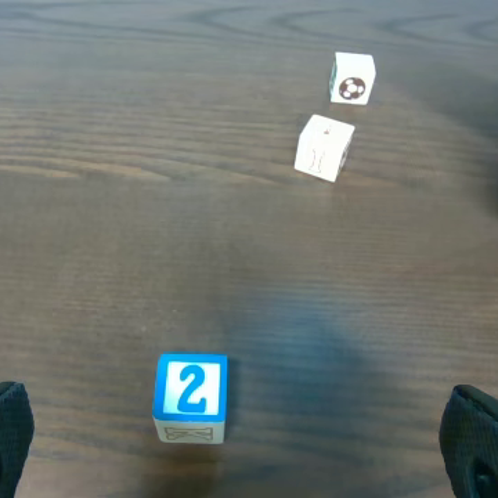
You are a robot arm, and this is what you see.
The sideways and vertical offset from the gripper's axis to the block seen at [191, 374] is 17 mm left and 59 mm down.
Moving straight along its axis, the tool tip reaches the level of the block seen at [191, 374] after 77 mm.
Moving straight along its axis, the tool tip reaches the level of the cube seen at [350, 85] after 312 mm.
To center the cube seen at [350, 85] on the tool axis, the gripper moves 95 mm right and 32 mm up.
